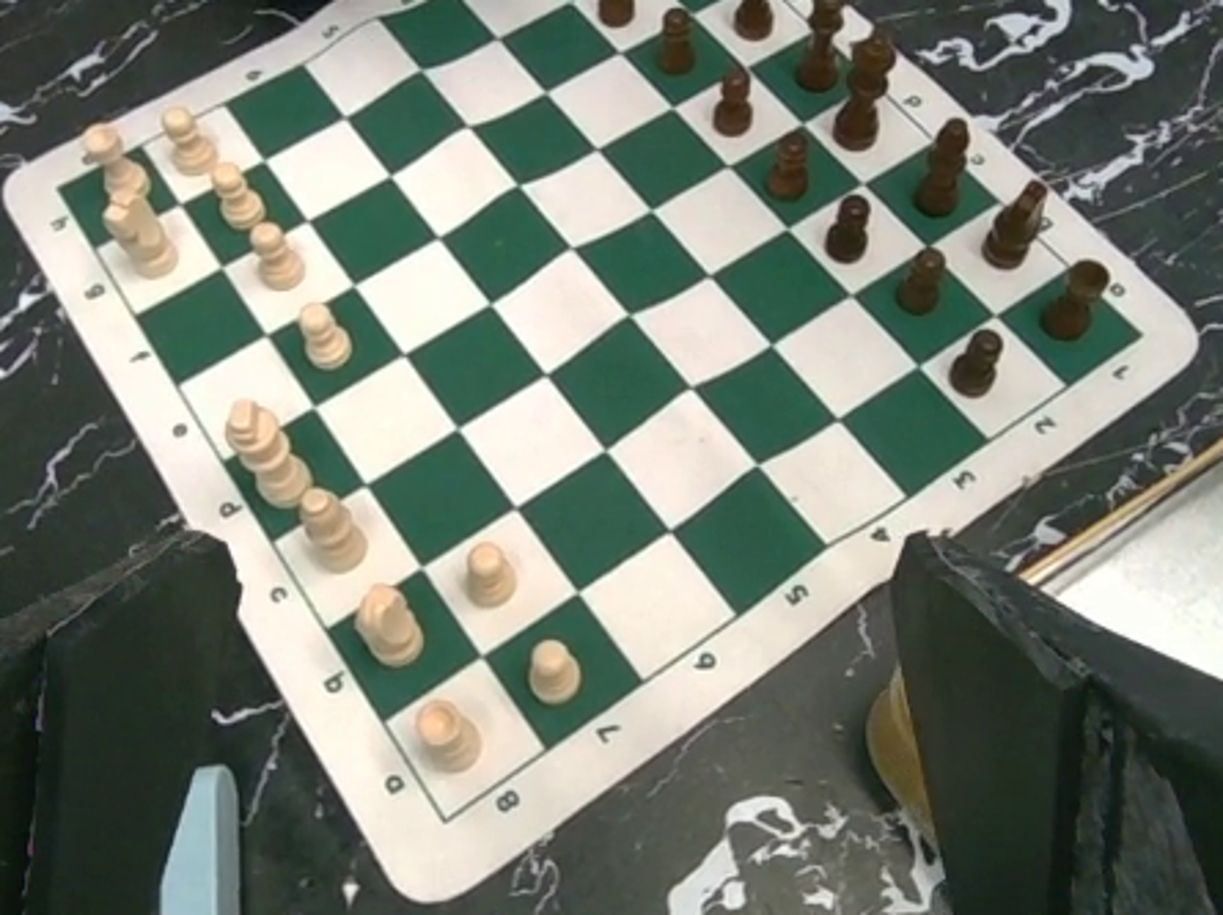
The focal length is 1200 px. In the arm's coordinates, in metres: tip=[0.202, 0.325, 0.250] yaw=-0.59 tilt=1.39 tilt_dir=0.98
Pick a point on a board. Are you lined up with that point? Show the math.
Board: at (644, 399)
Going straight down, the gripper lands at: (622, 867)
Error right in the image ~ 0.011 m
Error up in the image ~ 0.155 m
Image right, in the arm's axes = (cos(yaw), sin(yaw)) = (cos(-0.59), sin(-0.59)) = (0.831, -0.556)
Image up, in the arm's axes = (-sin(yaw), cos(yaw)) = (0.556, 0.831)
Move = error right * image right + error up * image up = 0.011 * (0.831, -0.556) + 0.155 * (0.556, 0.831) = (0.095, 0.123) m
Target = tip + move = (0.202, 0.325) + (0.095, 0.123) = (0.297, 0.448) m
Distance to move = sqrt(0.095**2 + 0.123**2) = 0.155 m
Lined up (within 0.02 m)? 0.155 >= 0.02, so no
